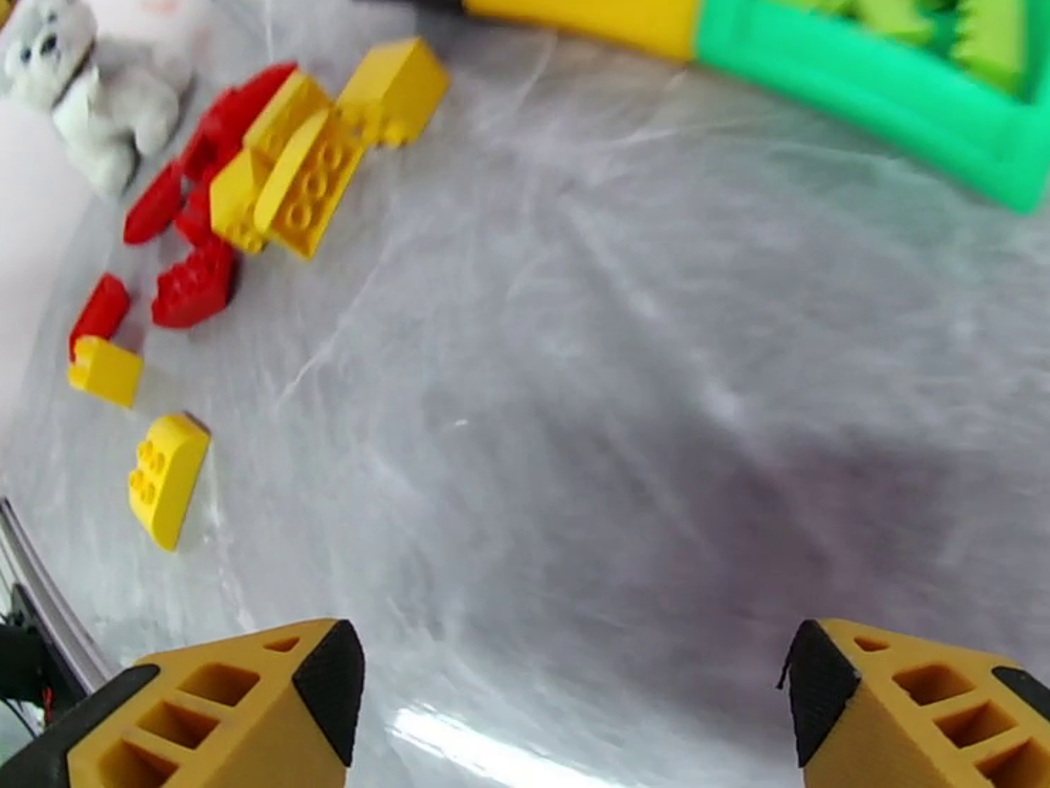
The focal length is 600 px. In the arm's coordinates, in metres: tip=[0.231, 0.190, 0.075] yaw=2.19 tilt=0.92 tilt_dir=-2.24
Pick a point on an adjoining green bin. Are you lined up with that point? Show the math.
Adjoining green bin: at (998, 142)
Going straight down, the gripper lands at: (668, 631)
Offset right in the image ≈ 0.113 m
Offset up in the image ≈ 0.110 m
Image right, in the arm's axes = (cos(yaw), sin(yaw)) = (cos(2.19), sin(2.19)) = (-0.580, 0.814)
Image up, in the arm's axes = (-sin(yaw), cos(yaw)) = (-0.814, -0.580)
Move = offset right * image right + offset up * image up = 0.113 * (-0.580, 0.814) + 0.110 * (-0.814, -0.580) = (-0.155, 0.028) m
New position = tip + move = (0.231, 0.190) + (-0.155, 0.028) = (0.076, 0.218) m
Distance to move = sqrt((-0.155)^2 + 0.028^2) = 0.158 m
Lined up (within 0.02 m)? 0.158 >= 0.02, so no
